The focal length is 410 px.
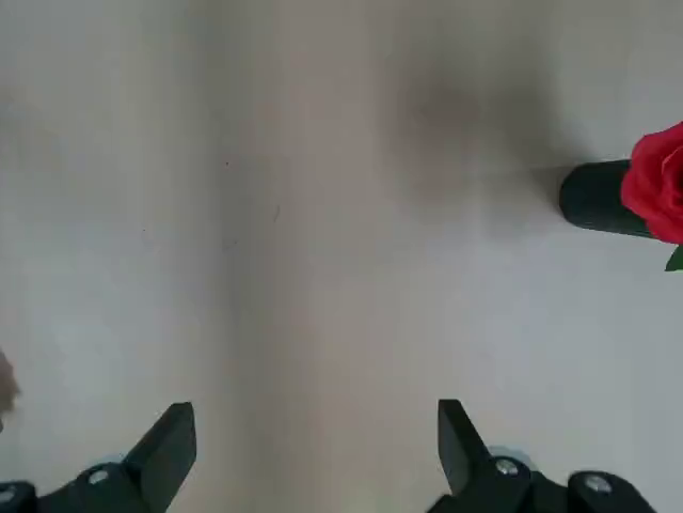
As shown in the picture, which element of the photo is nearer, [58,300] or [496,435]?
[58,300]

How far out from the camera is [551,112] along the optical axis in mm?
589

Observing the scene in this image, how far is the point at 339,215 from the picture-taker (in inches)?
23.70

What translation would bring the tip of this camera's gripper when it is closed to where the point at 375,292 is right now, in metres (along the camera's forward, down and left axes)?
(0.467, -0.004, -0.057)

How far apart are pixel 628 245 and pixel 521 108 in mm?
267

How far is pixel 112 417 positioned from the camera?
637 millimetres

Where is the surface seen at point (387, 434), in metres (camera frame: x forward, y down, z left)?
(0.660, 0.282, -0.072)

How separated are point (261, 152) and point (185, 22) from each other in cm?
19.7

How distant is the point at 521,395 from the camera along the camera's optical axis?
65.7cm

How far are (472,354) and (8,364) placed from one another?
707 millimetres

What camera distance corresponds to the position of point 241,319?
2.038 feet

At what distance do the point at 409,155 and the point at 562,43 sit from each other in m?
0.264

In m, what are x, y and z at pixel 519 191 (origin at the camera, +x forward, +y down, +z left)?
(0.606, -0.098, -0.259)

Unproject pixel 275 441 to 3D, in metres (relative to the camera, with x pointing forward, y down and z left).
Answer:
(0.655, 0.292, 0.107)

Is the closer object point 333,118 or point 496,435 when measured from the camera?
point 333,118

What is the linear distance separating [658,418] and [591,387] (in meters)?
0.130

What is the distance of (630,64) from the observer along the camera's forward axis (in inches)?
22.93

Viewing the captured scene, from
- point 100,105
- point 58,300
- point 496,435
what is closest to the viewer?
point 100,105

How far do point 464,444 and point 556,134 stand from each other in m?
0.604

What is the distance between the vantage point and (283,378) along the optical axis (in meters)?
0.639

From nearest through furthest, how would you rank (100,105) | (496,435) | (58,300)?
(100,105) < (58,300) < (496,435)

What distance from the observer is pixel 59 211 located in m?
0.586

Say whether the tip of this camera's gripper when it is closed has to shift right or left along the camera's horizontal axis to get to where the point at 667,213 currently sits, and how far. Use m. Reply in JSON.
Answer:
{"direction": "right", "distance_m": 0.246}

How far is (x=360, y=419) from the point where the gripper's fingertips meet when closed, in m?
0.539

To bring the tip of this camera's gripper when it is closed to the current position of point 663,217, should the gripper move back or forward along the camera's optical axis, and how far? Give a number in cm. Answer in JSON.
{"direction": "forward", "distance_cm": 14.8}

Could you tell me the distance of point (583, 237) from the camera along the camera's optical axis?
62.1 cm
